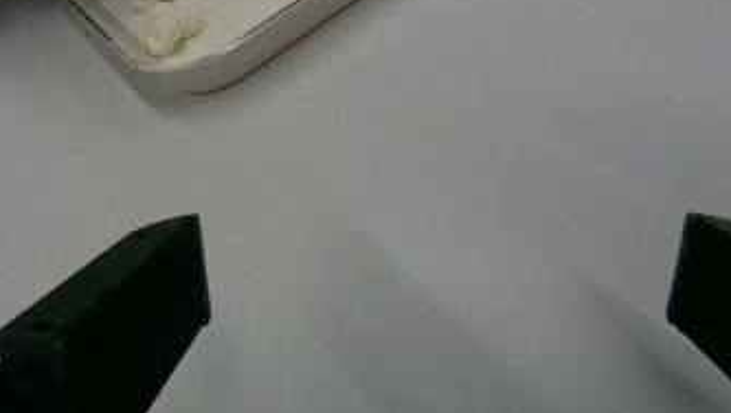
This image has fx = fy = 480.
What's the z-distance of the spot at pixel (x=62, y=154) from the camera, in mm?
Around 184 millimetres.

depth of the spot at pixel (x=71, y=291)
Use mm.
66 millimetres.

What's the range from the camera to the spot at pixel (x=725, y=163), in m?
The spot at pixel (x=725, y=163) sits about 0.125 metres away.

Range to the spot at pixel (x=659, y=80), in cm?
Looks like 14.7 centimetres.

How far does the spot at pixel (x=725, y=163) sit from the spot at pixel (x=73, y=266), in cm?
19.2 centimetres

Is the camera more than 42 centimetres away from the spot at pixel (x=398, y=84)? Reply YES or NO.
NO

